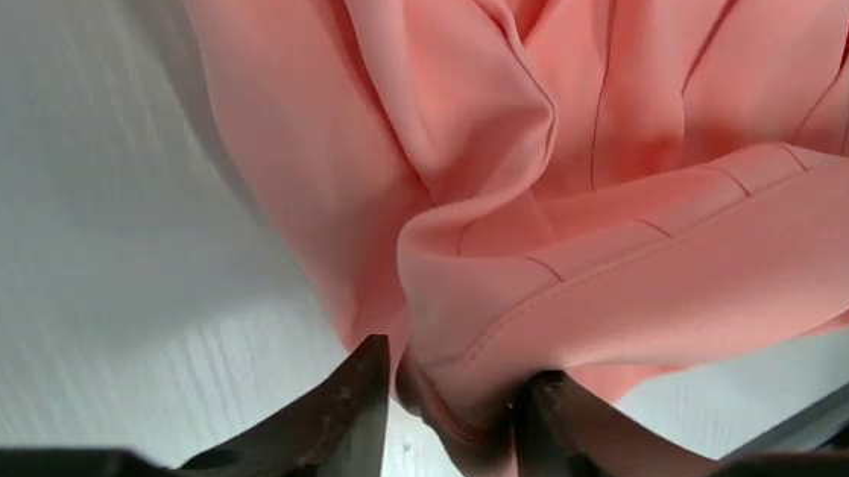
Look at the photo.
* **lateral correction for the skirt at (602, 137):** right
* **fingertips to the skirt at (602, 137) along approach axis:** 2.8 inches
